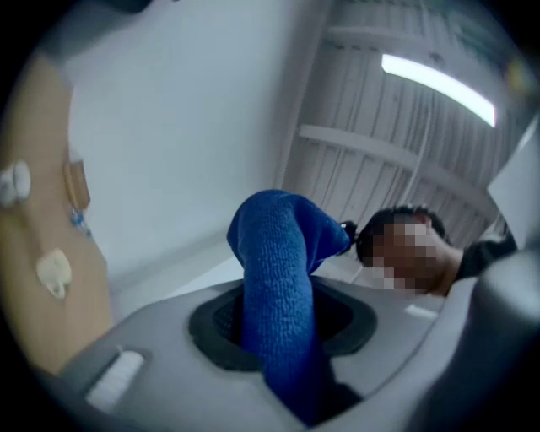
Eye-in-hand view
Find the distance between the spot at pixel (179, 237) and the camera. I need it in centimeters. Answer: around 89.3 cm
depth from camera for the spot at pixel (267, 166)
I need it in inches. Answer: around 54.7 in
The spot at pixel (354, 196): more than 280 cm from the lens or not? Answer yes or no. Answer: no
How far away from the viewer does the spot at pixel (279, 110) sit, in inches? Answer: around 43.4 in
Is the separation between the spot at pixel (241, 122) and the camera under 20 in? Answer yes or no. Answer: no
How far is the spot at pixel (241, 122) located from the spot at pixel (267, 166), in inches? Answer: around 22.6 in
